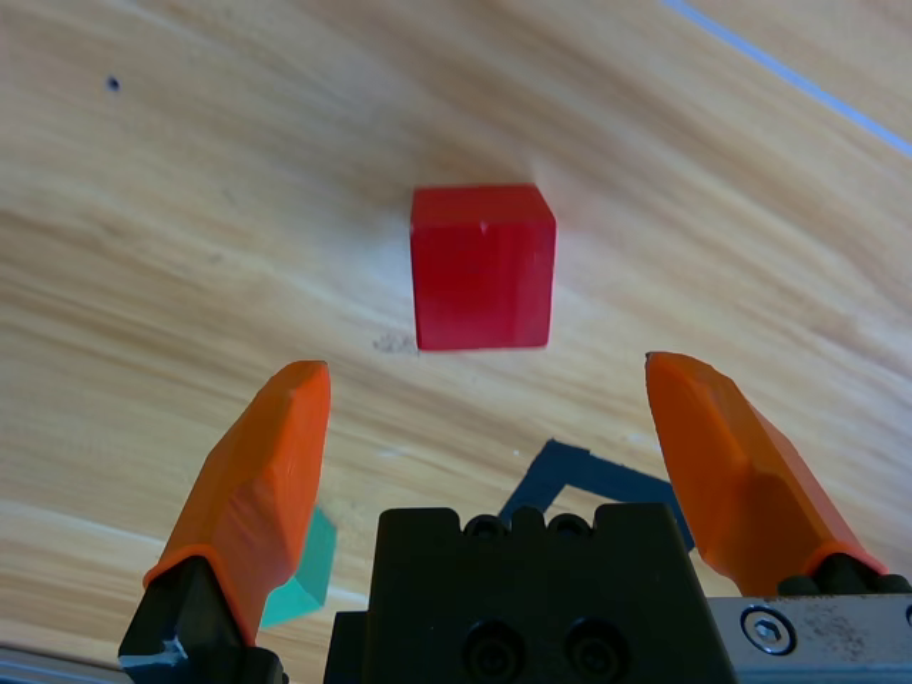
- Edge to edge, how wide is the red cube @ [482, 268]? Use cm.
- 3.9 cm
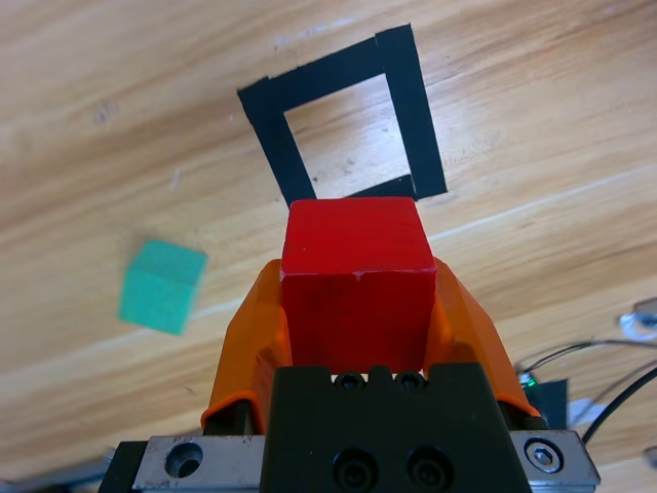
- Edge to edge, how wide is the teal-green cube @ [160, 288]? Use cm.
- 4.2 cm
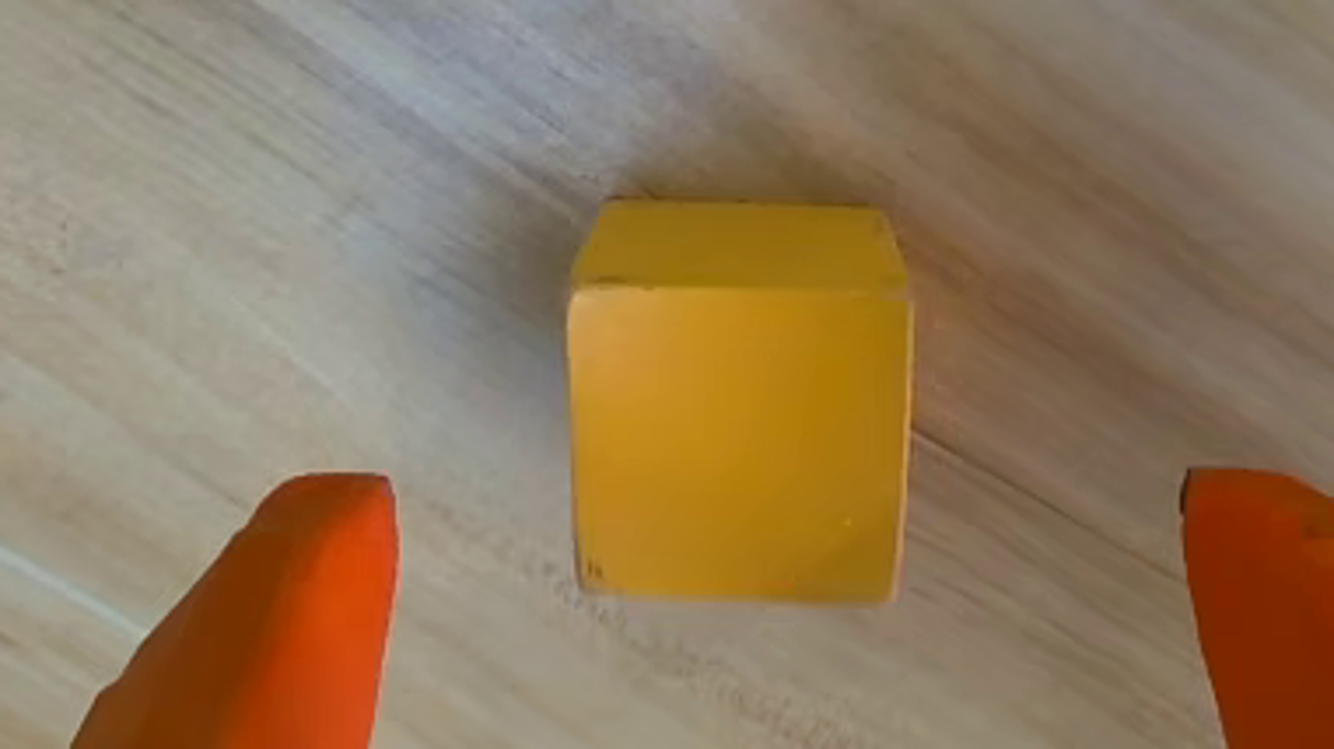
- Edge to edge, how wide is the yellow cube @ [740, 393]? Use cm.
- 3.8 cm
